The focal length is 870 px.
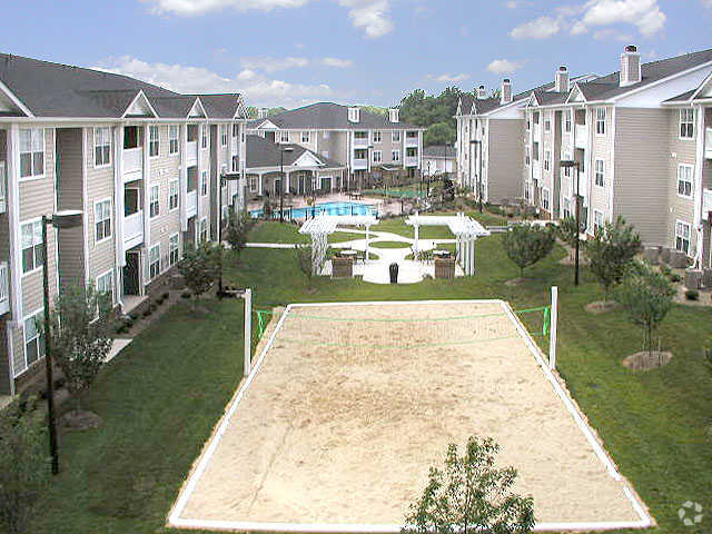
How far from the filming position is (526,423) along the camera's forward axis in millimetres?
23312

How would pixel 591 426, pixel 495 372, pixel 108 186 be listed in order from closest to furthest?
pixel 591 426
pixel 495 372
pixel 108 186

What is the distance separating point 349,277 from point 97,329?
2204cm

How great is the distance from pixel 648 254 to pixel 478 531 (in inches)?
1180

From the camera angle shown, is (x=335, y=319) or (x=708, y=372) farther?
(x=335, y=319)

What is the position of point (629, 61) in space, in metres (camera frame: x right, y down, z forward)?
(15.38, -11.56, 49.00)

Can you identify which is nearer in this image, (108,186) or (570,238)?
(108,186)

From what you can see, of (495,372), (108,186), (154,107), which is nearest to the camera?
(495,372)

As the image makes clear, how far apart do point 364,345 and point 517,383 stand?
6.69 metres

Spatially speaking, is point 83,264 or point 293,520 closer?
point 293,520

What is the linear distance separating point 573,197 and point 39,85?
1461 inches

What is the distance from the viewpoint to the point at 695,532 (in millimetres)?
17250

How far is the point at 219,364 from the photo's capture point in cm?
2936

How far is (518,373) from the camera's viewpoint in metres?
27.8

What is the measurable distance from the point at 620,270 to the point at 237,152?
114ft

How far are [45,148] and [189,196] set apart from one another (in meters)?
20.1

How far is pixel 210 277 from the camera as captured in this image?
36375 millimetres

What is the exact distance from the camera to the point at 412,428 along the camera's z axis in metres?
22.9

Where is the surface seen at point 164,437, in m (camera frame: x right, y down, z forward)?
(-4.96, 4.42, 22.52)

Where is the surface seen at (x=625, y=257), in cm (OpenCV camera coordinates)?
(1069, -37, 3450)

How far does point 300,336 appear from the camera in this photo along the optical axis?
32750 millimetres

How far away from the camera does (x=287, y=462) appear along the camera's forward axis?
20.7m

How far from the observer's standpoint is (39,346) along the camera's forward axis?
27.2m
